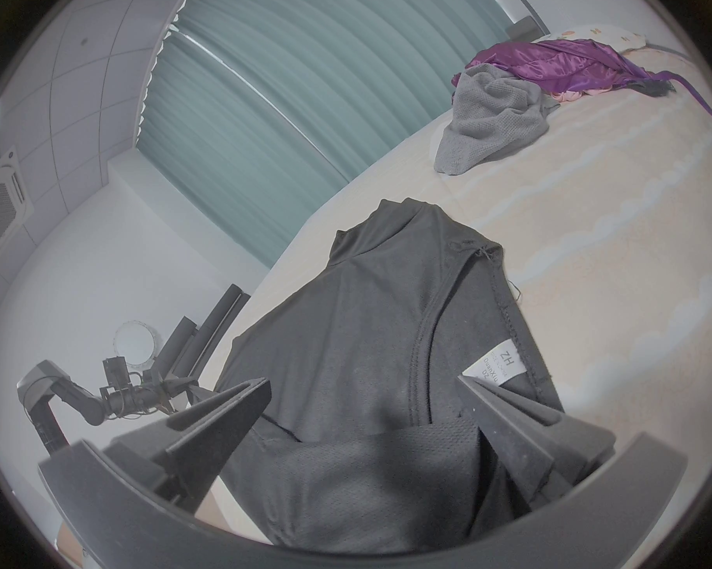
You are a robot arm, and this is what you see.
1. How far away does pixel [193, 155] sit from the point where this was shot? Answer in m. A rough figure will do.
It's 1.5 m away.
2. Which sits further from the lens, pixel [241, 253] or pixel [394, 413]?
Probably pixel [241, 253].
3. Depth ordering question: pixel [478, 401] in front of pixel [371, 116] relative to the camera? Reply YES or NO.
YES.
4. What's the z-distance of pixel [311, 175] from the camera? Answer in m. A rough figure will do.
Its depth is about 1.6 m.
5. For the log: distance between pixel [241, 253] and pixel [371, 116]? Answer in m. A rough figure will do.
2.2 m or so.
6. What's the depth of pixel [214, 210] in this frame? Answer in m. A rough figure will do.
Estimated at 2.0 m.
